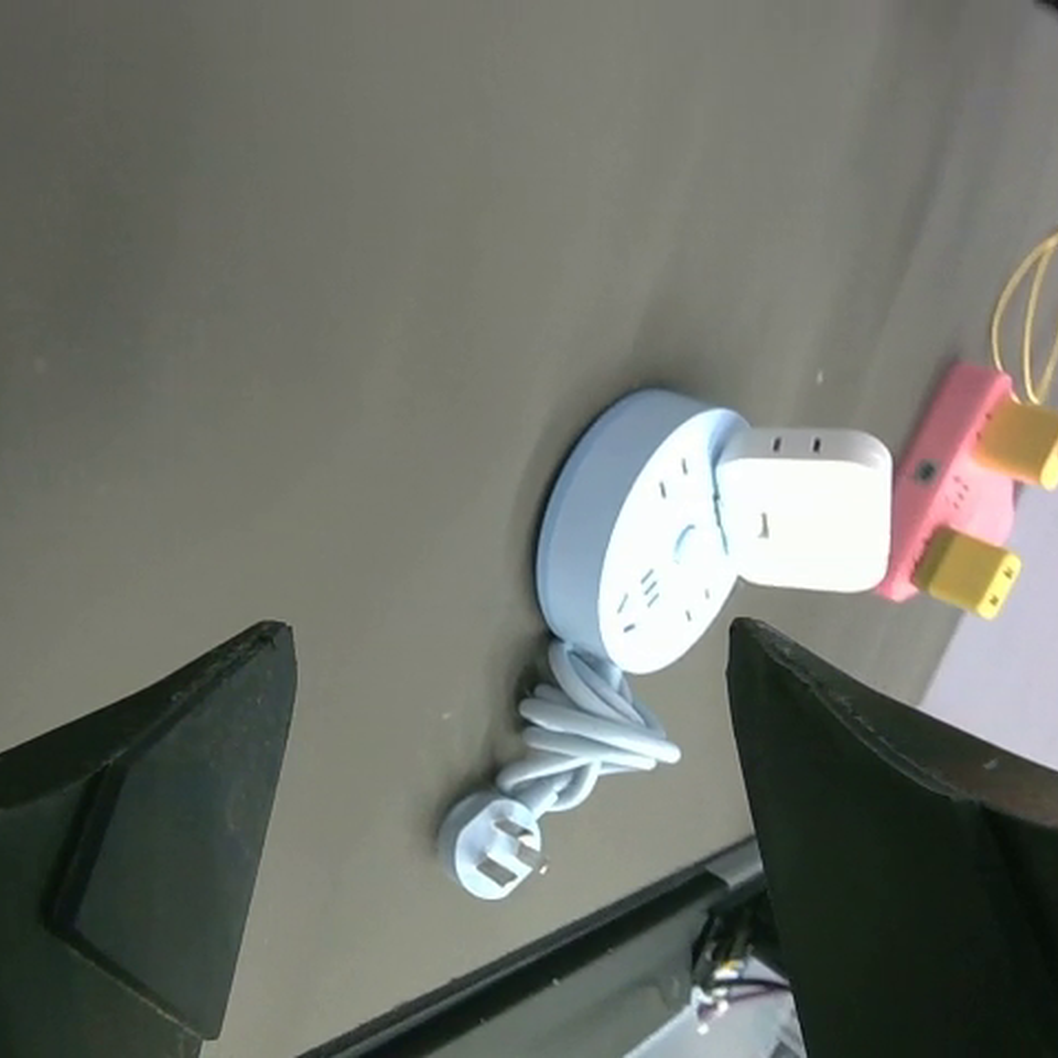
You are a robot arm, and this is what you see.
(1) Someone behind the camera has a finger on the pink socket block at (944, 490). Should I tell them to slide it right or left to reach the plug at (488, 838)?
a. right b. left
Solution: b
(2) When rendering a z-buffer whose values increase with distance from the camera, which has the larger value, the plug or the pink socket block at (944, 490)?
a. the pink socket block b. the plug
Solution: a
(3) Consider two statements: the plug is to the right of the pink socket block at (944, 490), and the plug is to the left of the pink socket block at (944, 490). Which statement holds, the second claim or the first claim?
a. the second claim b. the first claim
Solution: a
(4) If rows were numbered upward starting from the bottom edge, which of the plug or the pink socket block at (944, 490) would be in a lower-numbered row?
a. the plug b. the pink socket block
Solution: a
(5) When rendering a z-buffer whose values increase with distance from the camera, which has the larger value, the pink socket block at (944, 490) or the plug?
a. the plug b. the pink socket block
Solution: b
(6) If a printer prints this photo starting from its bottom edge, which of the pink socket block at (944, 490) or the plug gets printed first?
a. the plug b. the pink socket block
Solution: a
